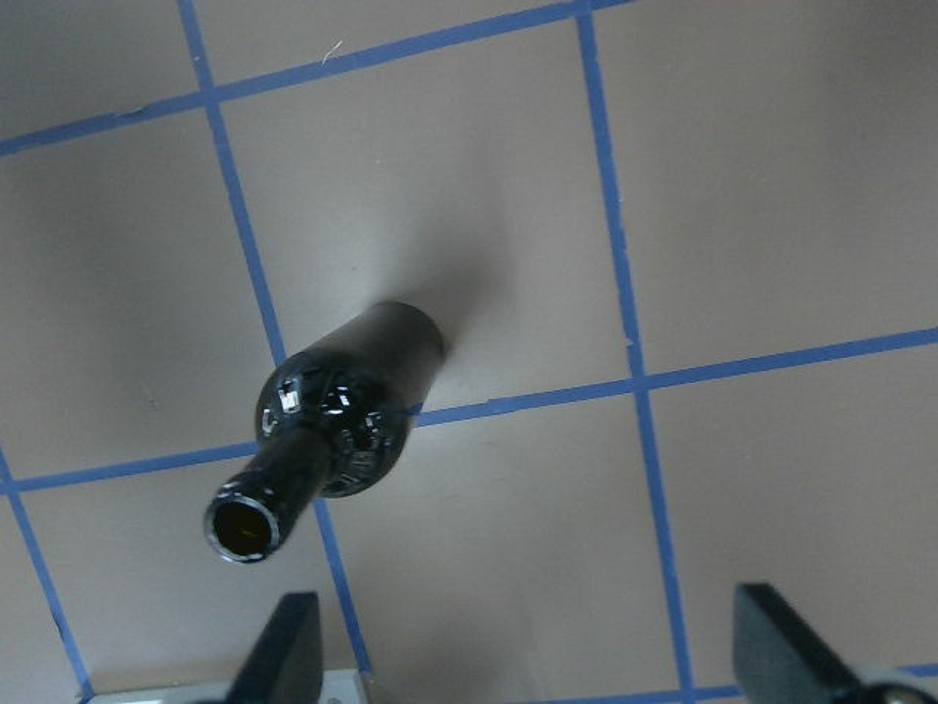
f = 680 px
Sideways adjustment for the bottle? Tell me briefly.
Answer: Should be 3 inches left.
Would the bottle remain out ahead of the end effector after it moves 3 inches forward?
Answer: yes
In the gripper's frame of reference, is the bottle up or down from the jaws' axis, and how much? Tell me briefly.
Answer: Jog 1 inch up.
